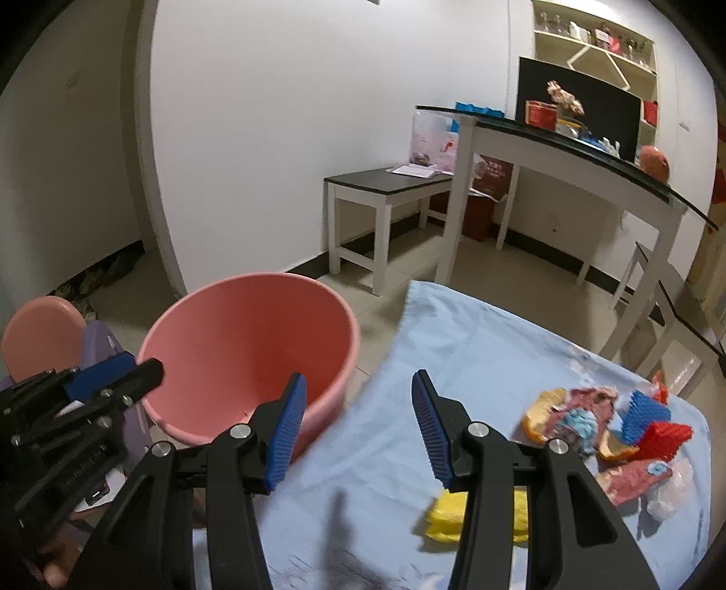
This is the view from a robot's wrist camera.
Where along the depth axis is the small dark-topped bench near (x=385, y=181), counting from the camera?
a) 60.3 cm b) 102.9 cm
b) 102.9 cm
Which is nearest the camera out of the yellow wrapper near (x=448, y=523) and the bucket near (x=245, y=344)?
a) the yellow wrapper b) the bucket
a) the yellow wrapper
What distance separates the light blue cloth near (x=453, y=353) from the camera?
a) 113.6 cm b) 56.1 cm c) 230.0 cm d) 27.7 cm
d) 27.7 cm
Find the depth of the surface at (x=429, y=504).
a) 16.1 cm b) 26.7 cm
a) 16.1 cm
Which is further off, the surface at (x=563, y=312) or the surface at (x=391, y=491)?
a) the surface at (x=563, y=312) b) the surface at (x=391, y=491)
a) the surface at (x=563, y=312)
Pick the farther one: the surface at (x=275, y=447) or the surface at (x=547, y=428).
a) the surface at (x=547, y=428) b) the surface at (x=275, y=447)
a) the surface at (x=547, y=428)
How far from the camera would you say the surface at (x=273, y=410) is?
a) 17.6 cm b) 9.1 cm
b) 9.1 cm
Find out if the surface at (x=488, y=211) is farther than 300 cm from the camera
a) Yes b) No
b) No
